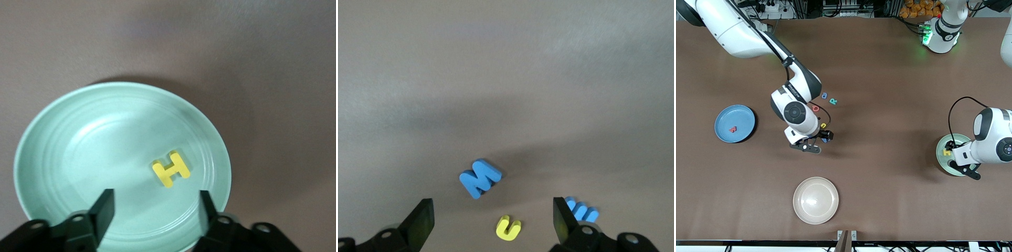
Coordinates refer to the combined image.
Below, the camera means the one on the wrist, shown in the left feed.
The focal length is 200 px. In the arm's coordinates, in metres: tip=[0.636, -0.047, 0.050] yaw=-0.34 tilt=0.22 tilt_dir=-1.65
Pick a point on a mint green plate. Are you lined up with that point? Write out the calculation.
Mint green plate: at (68, 142)
Where the gripper would land: (156, 177)
Gap right in the image: about -0.085 m
Gap up in the image: about 0.039 m
Image right, in the arm's axes = (cos(yaw), sin(yaw)) = (cos(-0.34), sin(-0.34)) = (0.943, -0.333)
Image up, in the arm's axes = (-sin(yaw), cos(yaw)) = (0.333, 0.943)
Move = gap right * image right + gap up * image up = -0.085 * (0.943, -0.333) + 0.039 * (0.333, 0.943) = (-0.067, 0.065) m
Target = tip + move = (0.636, -0.047) + (-0.067, 0.065) = (0.569, 0.018) m
Distance to move = sqrt((-0.067)^2 + 0.065^2) = 0.093 m
Lined up (within 0.02 m)? 0.093 >= 0.02, so no
